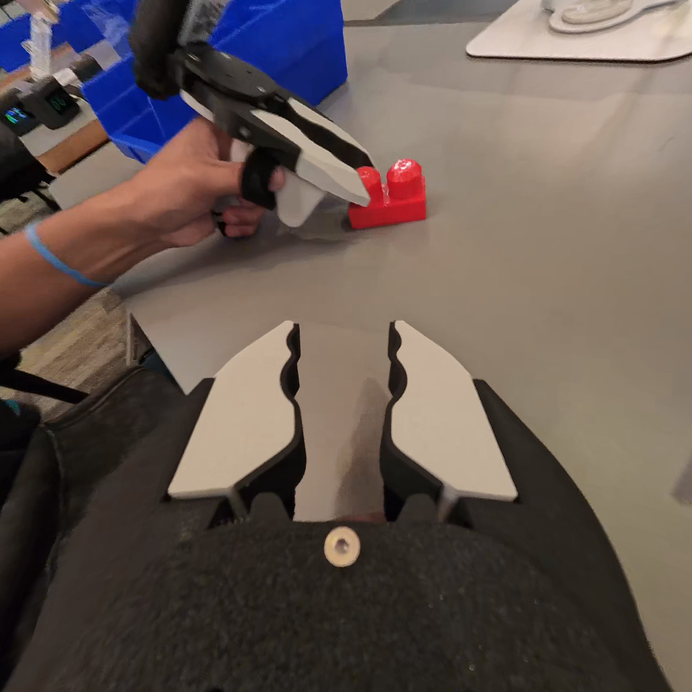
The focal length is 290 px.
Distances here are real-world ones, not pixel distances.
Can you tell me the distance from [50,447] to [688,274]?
1.737 feet

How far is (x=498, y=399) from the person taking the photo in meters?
0.085

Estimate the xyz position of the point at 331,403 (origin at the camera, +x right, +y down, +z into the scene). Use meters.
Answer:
(-0.010, 0.037, 0.185)

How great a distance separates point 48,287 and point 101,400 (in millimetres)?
133

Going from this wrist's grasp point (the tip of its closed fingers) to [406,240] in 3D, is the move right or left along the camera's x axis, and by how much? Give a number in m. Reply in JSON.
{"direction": "right", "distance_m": 0.050}

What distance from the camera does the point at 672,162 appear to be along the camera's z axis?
20.6 cm

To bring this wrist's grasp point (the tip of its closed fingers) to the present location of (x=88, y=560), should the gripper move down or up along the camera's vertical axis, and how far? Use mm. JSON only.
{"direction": "down", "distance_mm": 47}

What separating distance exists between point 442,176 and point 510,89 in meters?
0.144

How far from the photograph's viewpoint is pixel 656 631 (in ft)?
0.355

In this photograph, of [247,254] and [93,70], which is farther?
[93,70]

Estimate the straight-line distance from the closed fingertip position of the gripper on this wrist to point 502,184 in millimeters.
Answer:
203

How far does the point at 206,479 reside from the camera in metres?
0.063

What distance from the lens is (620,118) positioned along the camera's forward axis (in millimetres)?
240

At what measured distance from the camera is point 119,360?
1322 millimetres

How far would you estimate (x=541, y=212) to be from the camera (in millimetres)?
215

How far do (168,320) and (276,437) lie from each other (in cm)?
24.4

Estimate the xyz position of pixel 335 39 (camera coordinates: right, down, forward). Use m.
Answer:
(-0.014, -0.390, 0.369)

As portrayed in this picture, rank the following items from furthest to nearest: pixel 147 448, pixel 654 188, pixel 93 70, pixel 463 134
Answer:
1. pixel 93 70
2. pixel 463 134
3. pixel 654 188
4. pixel 147 448

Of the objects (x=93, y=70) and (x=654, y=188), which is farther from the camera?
(x=93, y=70)

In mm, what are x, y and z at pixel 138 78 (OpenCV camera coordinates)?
(-143, -184, 200)

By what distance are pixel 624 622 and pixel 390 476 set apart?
0.044m

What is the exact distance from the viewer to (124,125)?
0.407 meters

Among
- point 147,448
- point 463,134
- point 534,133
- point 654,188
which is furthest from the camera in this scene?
point 463,134

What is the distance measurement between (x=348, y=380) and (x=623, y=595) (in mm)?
150

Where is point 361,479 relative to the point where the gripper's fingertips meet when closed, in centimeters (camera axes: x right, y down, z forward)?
(0.9, 8.3, 1.6)

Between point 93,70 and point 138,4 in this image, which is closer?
point 138,4

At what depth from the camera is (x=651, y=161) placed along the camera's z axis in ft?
0.694
